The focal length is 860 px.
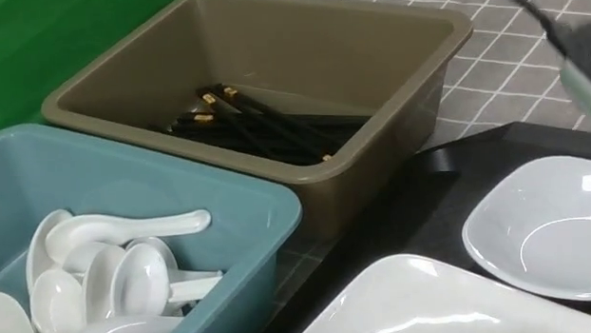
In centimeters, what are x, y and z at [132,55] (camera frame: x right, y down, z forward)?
(-14.7, -10.0, 77.9)

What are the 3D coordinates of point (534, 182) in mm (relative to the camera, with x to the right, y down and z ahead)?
(167, 12, 616)

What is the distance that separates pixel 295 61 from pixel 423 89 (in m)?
0.194

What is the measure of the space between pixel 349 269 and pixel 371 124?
0.103 meters

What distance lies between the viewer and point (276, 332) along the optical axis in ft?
1.858

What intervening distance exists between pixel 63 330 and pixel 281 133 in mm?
269

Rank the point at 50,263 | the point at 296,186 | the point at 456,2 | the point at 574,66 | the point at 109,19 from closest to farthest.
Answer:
1. the point at 574,66
2. the point at 296,186
3. the point at 50,263
4. the point at 109,19
5. the point at 456,2

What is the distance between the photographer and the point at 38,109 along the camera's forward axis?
741 millimetres

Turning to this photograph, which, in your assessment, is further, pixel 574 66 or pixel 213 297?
pixel 213 297

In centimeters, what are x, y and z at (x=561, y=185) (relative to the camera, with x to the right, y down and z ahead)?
(18.4, 1.4, 61.4)

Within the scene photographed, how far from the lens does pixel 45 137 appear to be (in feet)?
2.230

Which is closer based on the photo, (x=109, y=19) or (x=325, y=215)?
(x=325, y=215)

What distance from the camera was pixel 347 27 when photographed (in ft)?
2.512

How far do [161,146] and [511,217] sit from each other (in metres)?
0.256

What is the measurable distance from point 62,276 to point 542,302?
0.334 metres

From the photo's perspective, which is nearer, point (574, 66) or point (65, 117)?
point (574, 66)

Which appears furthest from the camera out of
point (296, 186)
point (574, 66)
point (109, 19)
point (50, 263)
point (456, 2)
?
point (456, 2)

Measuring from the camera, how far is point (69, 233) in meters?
0.661

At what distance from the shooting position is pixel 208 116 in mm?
804

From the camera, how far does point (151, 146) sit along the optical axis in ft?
2.117

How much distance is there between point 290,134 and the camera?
2.468ft

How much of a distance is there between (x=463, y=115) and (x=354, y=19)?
0.406 feet

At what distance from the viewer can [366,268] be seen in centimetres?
57.4
